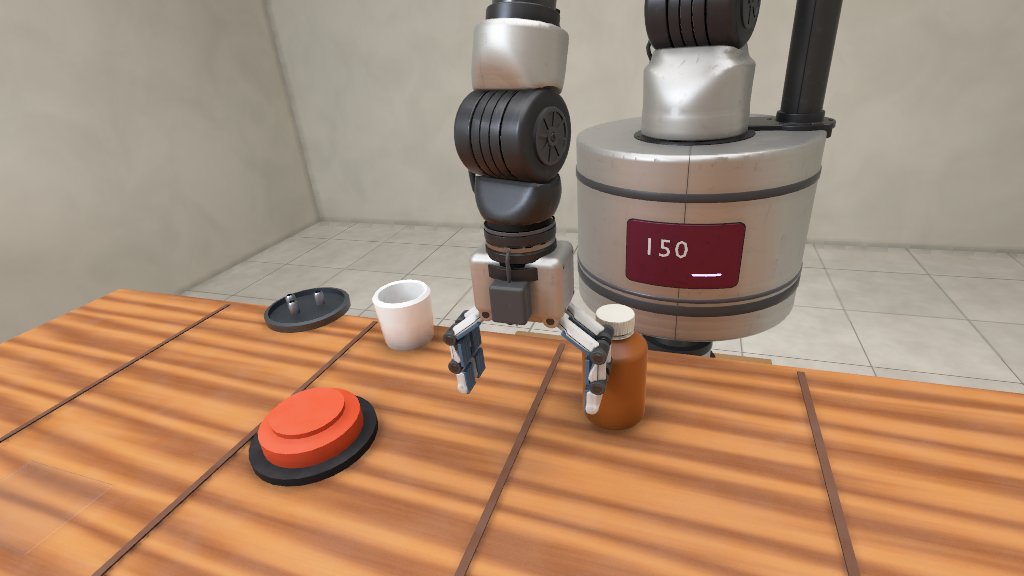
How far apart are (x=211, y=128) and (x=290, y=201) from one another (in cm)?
76.4

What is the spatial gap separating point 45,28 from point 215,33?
0.927 metres

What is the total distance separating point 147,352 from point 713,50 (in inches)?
36.09

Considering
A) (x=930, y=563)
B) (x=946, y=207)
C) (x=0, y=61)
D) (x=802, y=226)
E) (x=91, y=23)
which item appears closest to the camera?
(x=930, y=563)

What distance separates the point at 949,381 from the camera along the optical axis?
1.810 metres

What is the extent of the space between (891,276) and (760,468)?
103.86 inches

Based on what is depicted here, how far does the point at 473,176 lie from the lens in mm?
448

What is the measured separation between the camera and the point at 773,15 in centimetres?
254.7

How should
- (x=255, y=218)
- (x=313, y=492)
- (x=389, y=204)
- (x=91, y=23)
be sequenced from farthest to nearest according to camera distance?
(x=389, y=204), (x=255, y=218), (x=91, y=23), (x=313, y=492)

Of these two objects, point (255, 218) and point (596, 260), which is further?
point (255, 218)

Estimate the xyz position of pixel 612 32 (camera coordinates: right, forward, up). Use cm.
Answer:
(55.7, 281.2, 141.7)

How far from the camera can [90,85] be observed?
2.468 m

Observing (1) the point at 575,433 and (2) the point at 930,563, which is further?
(1) the point at 575,433

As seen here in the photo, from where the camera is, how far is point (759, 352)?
2050mm

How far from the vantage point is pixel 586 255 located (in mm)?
782

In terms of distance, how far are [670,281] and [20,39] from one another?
9.825 ft

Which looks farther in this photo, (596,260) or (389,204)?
(389,204)

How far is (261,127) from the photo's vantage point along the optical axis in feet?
11.334

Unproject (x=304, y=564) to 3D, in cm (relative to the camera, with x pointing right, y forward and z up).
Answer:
(-18.1, 44.2, -24.1)

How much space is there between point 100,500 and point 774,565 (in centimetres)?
64.9

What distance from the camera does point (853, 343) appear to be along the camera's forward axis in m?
2.057

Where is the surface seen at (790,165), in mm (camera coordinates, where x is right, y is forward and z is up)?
(336, 612, 148)

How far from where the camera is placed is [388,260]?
10.587ft
